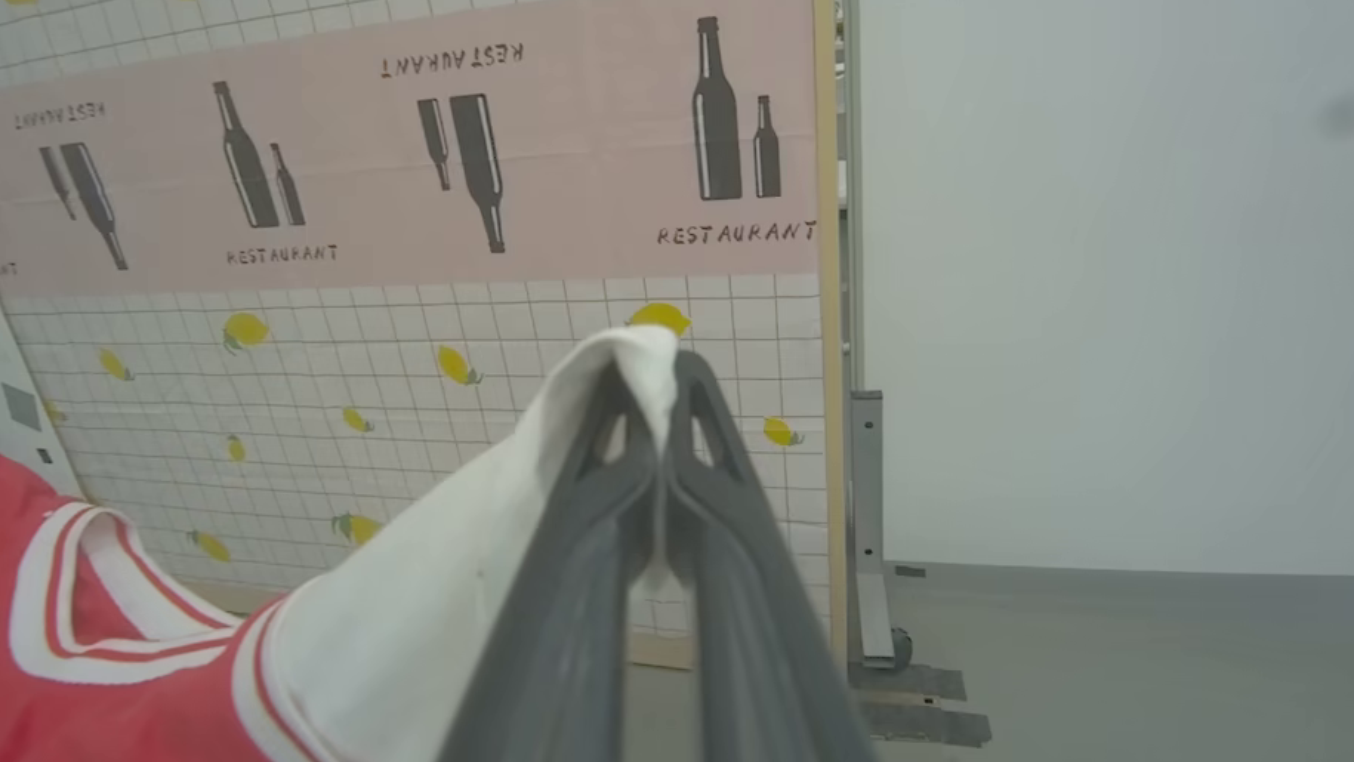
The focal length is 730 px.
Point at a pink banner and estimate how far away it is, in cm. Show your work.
Pixel: (557, 138)
Endpoints: (366, 29), (376, 283)
Span in the image = √((376 − 366)² + (283 − 29)²) = 254 px
Physical span ≈ 30.8 cm
Depth = focal length × physical span ÷ span in the image = 730 × 30.8 ÷ 254 = 88.5 cm
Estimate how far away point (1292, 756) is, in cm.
82.0
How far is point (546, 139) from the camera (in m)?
0.819
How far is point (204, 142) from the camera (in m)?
0.926
